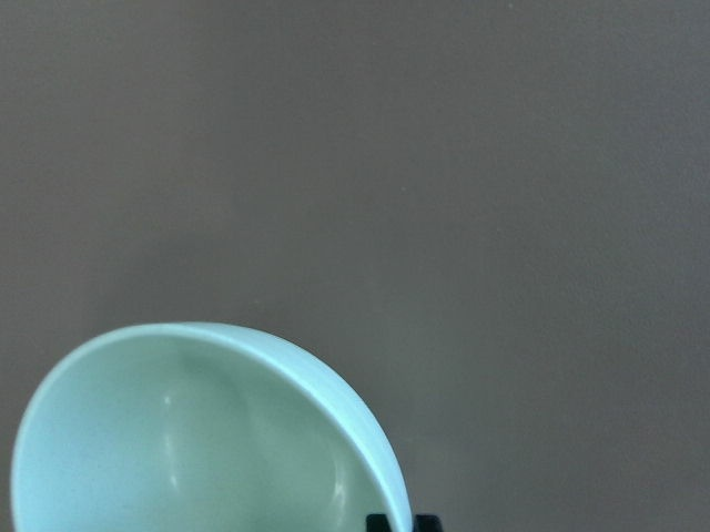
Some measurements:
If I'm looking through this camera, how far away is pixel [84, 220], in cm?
Around 22.2 cm.
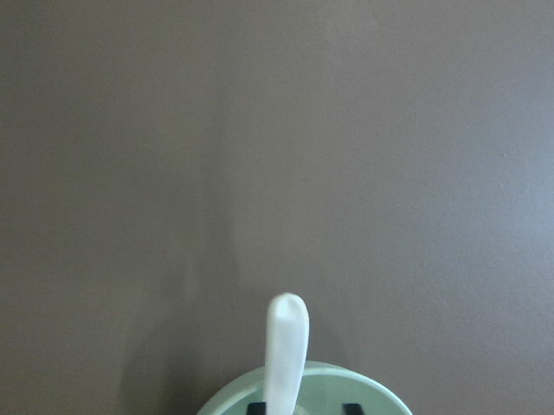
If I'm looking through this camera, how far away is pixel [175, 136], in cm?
Around 22.3 cm.
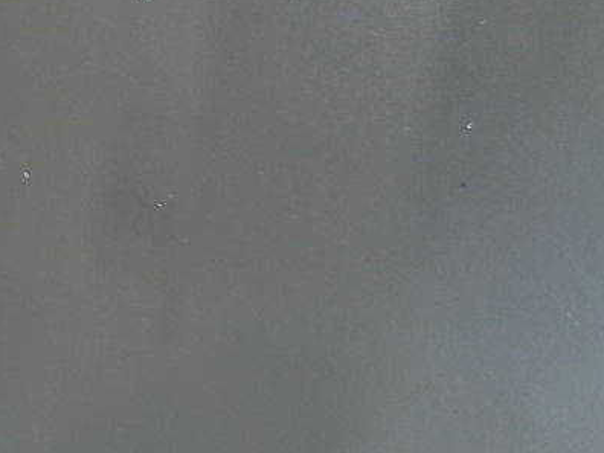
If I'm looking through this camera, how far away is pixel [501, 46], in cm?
Around 29.5 cm.
